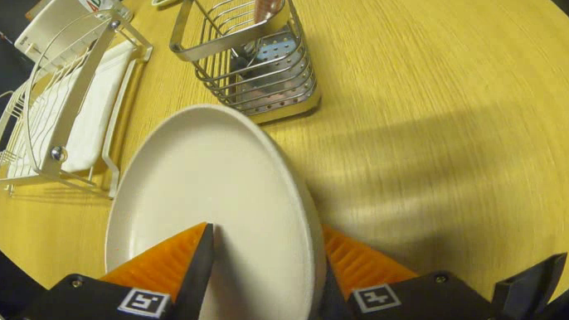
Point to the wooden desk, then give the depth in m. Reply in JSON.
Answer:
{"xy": [467, 87], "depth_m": 0.158}

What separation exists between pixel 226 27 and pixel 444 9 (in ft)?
0.816

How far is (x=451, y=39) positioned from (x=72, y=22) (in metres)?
0.658

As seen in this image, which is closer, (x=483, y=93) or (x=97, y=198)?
(x=483, y=93)

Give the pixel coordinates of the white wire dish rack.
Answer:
(52, 120)

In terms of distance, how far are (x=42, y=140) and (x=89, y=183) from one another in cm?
19.9

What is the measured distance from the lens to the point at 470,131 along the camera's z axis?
148mm

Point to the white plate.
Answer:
(210, 201)

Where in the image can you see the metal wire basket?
(251, 52)

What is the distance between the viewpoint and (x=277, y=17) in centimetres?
11.6

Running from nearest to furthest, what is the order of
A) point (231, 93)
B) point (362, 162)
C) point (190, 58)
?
point (190, 58), point (362, 162), point (231, 93)

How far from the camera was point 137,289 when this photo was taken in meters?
0.072

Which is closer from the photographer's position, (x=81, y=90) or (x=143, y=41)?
(x=81, y=90)

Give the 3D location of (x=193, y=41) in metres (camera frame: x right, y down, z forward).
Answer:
(-0.113, -0.169, 0.296)

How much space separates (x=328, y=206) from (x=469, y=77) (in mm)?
149

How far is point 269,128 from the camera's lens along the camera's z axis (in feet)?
0.660

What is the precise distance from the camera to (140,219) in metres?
0.188

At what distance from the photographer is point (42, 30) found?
301mm

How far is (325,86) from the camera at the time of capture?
0.200 meters

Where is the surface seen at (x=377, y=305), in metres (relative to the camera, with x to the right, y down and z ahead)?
(0.029, 0.052, 0.068)

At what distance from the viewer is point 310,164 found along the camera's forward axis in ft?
0.585
